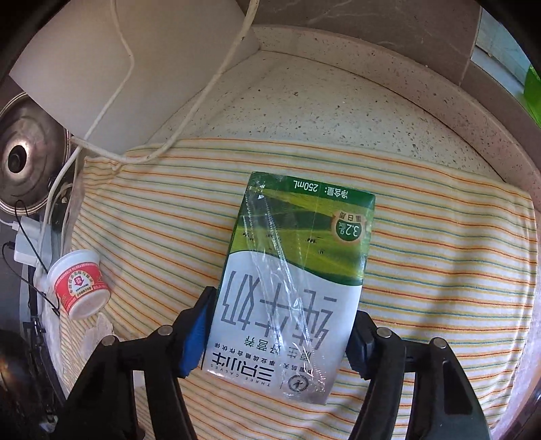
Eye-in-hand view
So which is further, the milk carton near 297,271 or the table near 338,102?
table
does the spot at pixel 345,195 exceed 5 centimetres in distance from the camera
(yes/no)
yes
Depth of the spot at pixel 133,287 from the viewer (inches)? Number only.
6.2
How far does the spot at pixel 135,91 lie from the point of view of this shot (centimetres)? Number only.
16.3
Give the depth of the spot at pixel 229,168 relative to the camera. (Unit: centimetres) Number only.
15.9
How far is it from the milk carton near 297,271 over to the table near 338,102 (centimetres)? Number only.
17.9
